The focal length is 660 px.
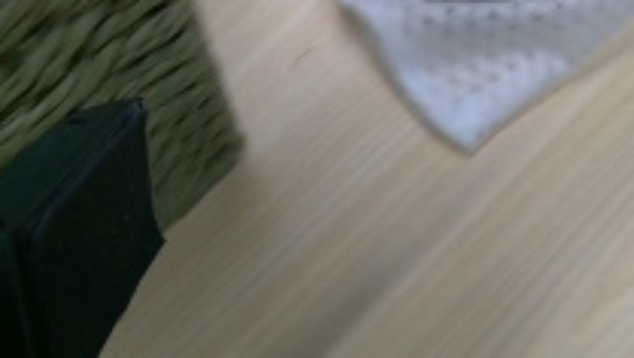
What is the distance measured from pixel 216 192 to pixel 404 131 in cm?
5.8

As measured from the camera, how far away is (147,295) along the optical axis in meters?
0.19

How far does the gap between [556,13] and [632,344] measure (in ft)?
0.33

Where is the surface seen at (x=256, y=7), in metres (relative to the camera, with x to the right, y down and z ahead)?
(-0.020, -0.056, 0.213)

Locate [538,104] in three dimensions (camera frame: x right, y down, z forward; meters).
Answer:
(0.067, -0.023, 0.194)

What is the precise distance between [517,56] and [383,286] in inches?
3.15

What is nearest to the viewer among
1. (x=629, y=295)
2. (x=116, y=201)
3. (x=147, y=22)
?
(x=116, y=201)

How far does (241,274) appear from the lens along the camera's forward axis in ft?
0.62

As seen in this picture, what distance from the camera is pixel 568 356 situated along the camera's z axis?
6.92 inches

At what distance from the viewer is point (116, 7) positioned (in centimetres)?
10.9

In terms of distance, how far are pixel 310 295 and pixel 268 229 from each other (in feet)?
0.07

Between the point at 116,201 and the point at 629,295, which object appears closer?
the point at 116,201

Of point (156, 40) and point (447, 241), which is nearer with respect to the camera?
point (156, 40)

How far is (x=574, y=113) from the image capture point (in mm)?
194

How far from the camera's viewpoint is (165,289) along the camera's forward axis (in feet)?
0.62

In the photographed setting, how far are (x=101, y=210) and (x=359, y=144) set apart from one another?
0.12 meters

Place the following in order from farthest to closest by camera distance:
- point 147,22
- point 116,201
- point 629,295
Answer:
1. point 629,295
2. point 147,22
3. point 116,201

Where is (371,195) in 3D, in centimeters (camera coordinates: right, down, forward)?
(1.6, 0.5, 19.2)

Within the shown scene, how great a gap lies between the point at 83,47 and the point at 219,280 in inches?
3.73

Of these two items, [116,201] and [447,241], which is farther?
[447,241]

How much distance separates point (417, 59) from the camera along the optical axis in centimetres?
19.8

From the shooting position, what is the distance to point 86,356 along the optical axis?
0.08 m

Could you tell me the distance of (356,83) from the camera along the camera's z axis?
0.663 ft
